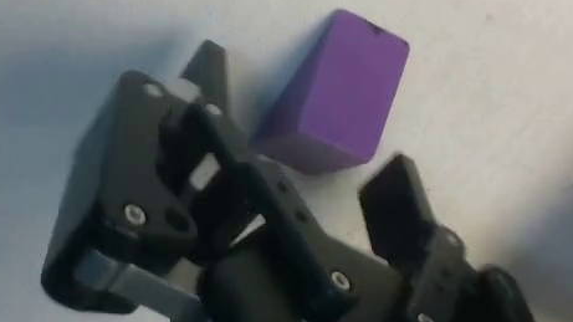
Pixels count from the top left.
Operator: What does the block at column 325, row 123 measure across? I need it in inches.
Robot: The physical width of the block at column 325, row 123 comes out to 1.3 inches.
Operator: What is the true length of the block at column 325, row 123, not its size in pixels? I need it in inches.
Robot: Judging from the image, the block at column 325, row 123 is about 2.2 inches long.
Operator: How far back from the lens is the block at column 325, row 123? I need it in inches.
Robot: The block at column 325, row 123 lies at roughly 9.3 inches from the camera.
